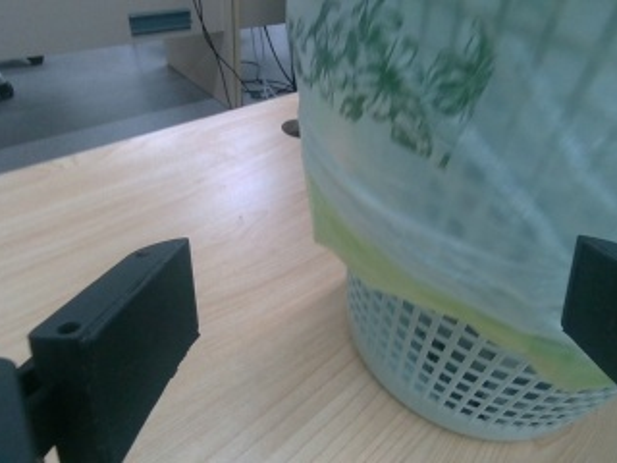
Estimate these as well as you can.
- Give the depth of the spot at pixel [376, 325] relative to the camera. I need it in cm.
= 24.5
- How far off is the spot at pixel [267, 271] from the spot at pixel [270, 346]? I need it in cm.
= 7.1
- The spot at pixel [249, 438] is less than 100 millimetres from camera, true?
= No.
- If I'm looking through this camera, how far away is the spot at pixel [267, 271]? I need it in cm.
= 34.8
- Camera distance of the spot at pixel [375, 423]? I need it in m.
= 0.261
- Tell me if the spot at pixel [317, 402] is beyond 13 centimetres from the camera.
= Yes.
